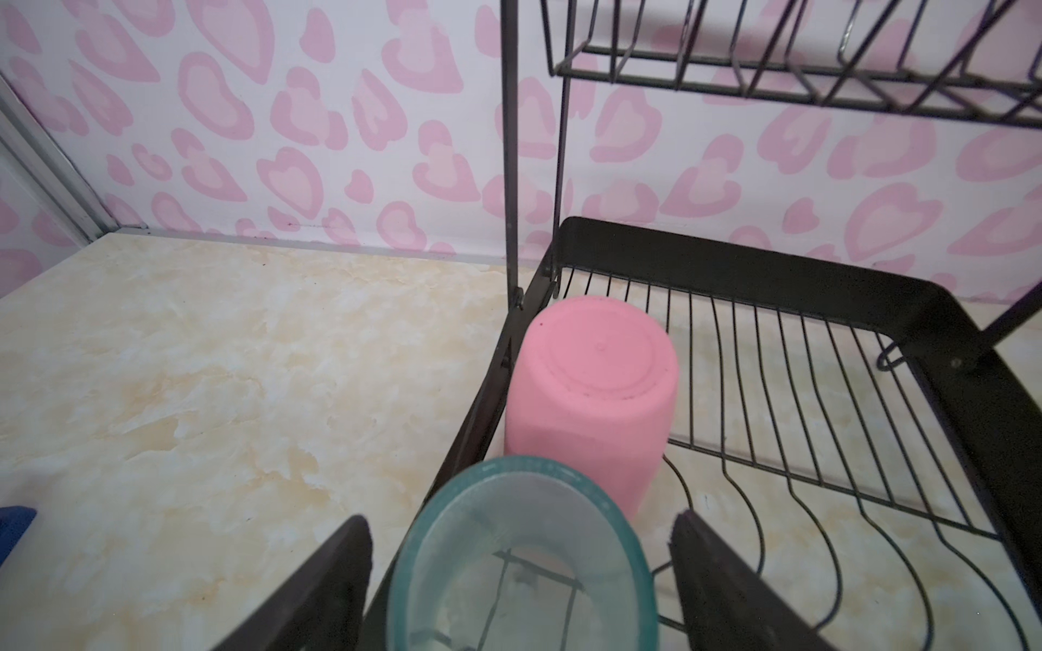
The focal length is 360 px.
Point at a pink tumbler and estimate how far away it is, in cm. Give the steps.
Pixel: (591, 399)
Edges: (518, 356), (669, 431)
Apparent size = √((669 - 518)² + (431 - 356)²) = 169 px
Actual size ≈ 6.0 cm
Depth = focal length × actual size / apparent size = 360 × 6.0 / 169 = 12.8 cm
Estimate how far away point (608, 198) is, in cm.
37.0
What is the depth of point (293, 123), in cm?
36.4
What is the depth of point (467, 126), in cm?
34.4
